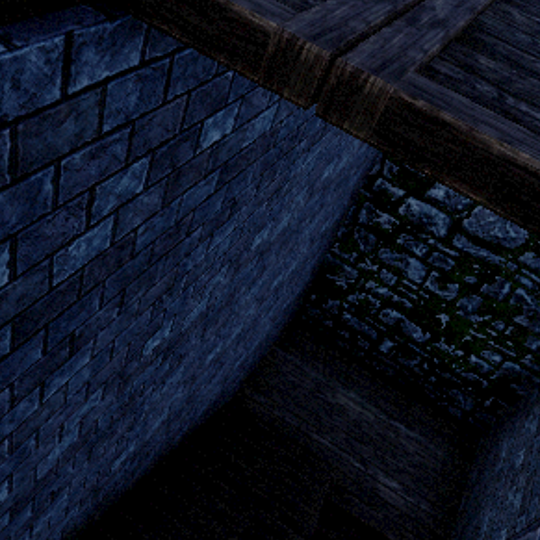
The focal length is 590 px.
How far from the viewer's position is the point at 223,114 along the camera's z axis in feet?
9.24

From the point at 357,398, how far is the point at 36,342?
883 centimetres

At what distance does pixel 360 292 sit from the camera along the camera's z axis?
10528 millimetres

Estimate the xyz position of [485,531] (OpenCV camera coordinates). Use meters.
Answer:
(2.91, 3.59, 7.96)

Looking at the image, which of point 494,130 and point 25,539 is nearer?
point 494,130

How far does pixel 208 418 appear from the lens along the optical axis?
823cm

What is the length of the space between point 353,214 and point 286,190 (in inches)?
204

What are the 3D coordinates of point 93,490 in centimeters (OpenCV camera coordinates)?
(-139, 174, 436)

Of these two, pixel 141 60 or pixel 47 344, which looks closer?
pixel 141 60

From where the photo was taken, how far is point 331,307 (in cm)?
1095

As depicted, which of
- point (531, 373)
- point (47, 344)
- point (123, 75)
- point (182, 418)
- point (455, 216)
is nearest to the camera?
point (123, 75)

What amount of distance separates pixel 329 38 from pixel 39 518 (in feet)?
10.6

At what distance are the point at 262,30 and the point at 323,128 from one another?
11.0 ft

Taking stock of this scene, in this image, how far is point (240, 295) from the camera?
5.48 meters

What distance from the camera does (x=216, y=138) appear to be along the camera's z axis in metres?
2.89

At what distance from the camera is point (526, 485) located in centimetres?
778

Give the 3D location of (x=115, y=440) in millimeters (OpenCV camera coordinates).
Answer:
(-1141, 1267, 4161)

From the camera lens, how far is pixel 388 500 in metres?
9.08

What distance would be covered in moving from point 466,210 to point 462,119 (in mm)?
7959

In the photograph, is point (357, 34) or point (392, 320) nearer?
point (357, 34)

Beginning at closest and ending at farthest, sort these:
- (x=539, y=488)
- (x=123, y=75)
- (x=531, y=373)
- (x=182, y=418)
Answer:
1. (x=123, y=75)
2. (x=182, y=418)
3. (x=539, y=488)
4. (x=531, y=373)

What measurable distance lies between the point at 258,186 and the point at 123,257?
162 centimetres

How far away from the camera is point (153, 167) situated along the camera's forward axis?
2418mm
